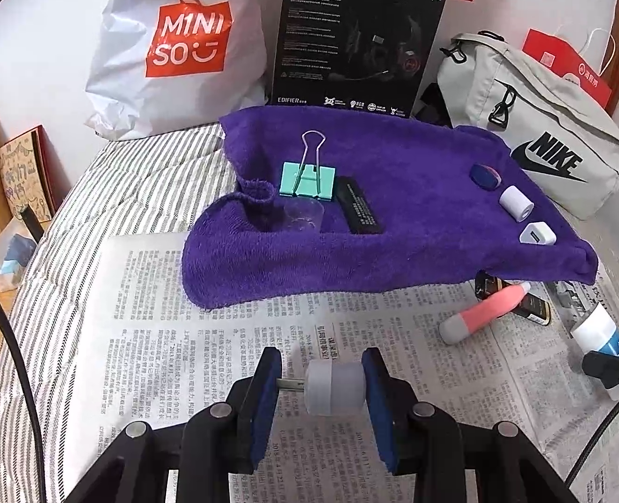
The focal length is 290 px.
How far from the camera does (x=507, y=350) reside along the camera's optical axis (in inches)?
6.08

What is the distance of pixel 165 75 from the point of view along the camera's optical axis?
0.237m

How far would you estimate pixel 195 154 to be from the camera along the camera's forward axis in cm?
27.6

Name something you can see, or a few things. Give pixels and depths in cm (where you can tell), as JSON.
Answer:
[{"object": "Miniso bag", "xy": [180, 47]}, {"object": "grey Nike bag", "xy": [545, 145], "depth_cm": 28.8}, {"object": "black headset box", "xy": [358, 37], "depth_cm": 29.7}, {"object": "white roll", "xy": [516, 203], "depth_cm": 24.5}, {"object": "purple towel", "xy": [419, 220], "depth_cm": 22.5}, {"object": "metal pin", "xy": [292, 384]}]

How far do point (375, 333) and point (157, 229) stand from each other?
0.173m

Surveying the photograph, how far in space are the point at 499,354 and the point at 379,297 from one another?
9.4cm

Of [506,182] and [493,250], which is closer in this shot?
[493,250]

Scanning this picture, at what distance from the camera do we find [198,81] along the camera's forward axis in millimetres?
258

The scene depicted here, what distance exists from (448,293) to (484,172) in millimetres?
189

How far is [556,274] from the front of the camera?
0.198m

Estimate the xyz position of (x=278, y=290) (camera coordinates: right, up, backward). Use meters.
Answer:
(-0.018, -0.022, -0.165)

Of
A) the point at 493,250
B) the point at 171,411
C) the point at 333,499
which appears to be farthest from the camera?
the point at 493,250

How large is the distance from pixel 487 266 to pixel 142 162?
33.7 cm

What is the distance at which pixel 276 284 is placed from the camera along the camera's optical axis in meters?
0.163

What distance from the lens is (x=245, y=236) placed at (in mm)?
147

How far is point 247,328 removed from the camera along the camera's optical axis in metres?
0.151

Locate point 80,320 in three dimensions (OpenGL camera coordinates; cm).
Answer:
(-14.9, -3.9, -13.8)

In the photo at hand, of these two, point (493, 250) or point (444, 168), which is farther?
point (444, 168)
